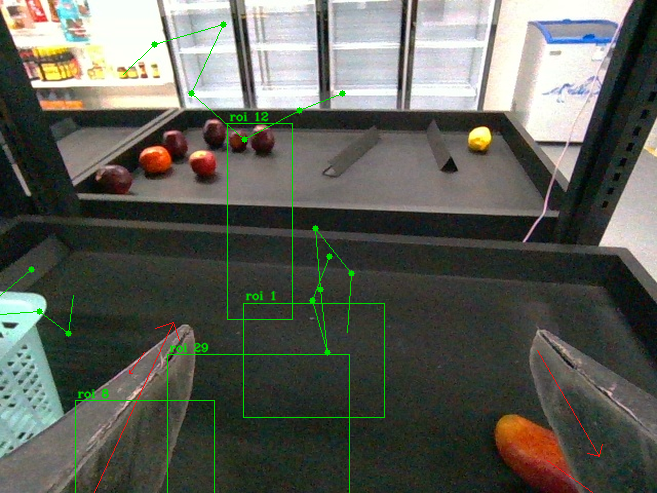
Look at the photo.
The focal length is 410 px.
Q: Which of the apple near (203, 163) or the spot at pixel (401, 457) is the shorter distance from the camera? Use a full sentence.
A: Between the apple near (203, 163) and the spot at pixel (401, 457), the one that comes first in depth is the spot at pixel (401, 457).
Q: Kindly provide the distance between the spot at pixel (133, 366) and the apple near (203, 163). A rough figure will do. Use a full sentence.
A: distance from the spot at pixel (133, 366) to the apple near (203, 163) is roughly 1159 mm
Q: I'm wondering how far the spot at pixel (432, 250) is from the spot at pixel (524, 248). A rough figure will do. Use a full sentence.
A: As the crow flies, the spot at pixel (524, 248) to the spot at pixel (432, 250) is 163 mm.
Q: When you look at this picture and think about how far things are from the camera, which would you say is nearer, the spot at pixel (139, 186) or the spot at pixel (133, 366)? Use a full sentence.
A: Of the spot at pixel (139, 186) and the spot at pixel (133, 366), the camera is closer to the spot at pixel (133, 366).
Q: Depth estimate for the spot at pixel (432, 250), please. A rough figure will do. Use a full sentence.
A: The camera is separated from the spot at pixel (432, 250) by 759 mm.
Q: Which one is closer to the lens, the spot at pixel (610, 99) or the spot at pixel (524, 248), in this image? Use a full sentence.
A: In the depth comparison of the spot at pixel (610, 99) and the spot at pixel (524, 248), the closer one is the spot at pixel (610, 99).
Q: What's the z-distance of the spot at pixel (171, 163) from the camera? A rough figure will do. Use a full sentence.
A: From the lens, the spot at pixel (171, 163) is about 1270 mm away.
